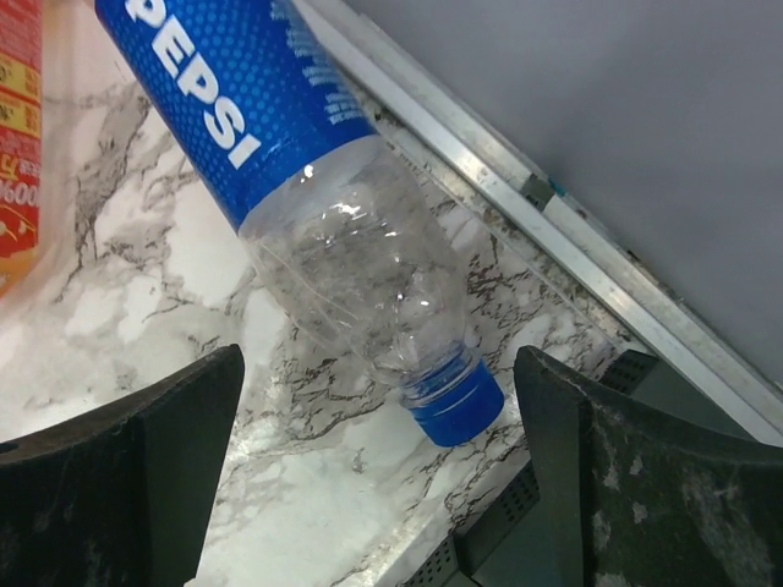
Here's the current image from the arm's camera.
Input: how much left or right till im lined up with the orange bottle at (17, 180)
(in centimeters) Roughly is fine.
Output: About 12 cm left, I think.
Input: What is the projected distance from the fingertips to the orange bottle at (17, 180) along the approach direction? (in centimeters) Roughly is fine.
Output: 5 cm along the approach axis.
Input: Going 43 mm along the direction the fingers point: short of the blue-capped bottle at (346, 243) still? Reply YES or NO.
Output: NO
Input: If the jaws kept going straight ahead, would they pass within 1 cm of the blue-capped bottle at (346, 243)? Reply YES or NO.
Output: NO
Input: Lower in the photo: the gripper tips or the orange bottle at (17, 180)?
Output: In the photo, the gripper tips appear lower than the orange bottle at (17, 180).
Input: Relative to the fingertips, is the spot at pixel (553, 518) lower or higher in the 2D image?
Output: The spot at pixel (553, 518) is lower in the 2D image.
